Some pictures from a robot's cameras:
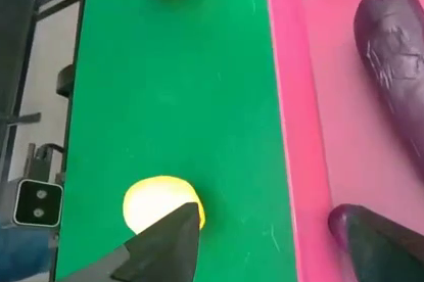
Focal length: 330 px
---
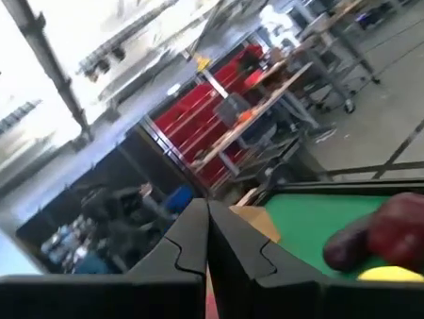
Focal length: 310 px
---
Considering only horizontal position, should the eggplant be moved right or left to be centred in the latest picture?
left

